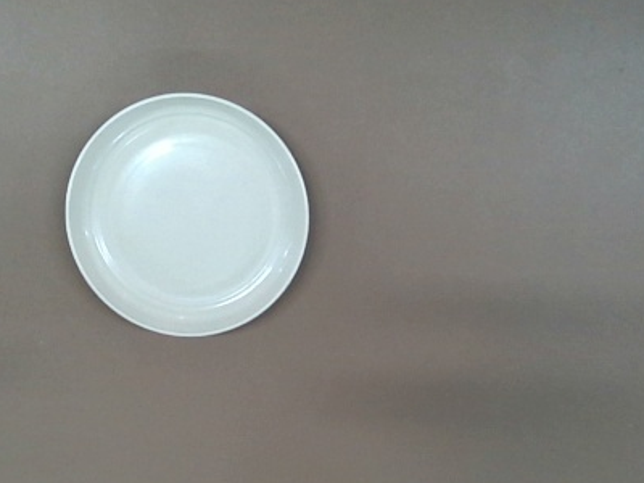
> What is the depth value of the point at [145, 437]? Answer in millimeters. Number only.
550
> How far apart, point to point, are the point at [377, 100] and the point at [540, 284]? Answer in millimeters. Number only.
213
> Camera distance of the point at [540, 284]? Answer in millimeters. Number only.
563
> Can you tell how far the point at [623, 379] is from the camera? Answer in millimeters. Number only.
583
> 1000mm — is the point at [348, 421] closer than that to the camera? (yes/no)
Yes.
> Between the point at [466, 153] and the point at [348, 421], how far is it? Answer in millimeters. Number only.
256
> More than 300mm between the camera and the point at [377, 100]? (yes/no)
Yes.
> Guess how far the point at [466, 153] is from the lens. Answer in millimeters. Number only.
541
